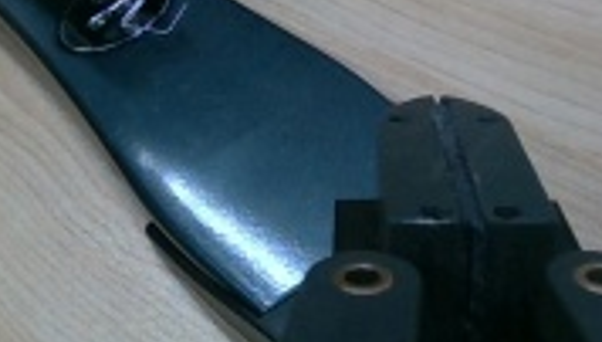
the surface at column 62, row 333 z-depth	0.143 meters.
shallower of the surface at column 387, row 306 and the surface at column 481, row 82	The surface at column 387, row 306.
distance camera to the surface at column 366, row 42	0.170 meters.
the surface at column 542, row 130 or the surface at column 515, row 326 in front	The surface at column 515, row 326.
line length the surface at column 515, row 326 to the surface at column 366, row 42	0.103 meters.
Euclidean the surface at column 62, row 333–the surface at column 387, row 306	0.093 meters.
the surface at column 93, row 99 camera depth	0.162 meters.
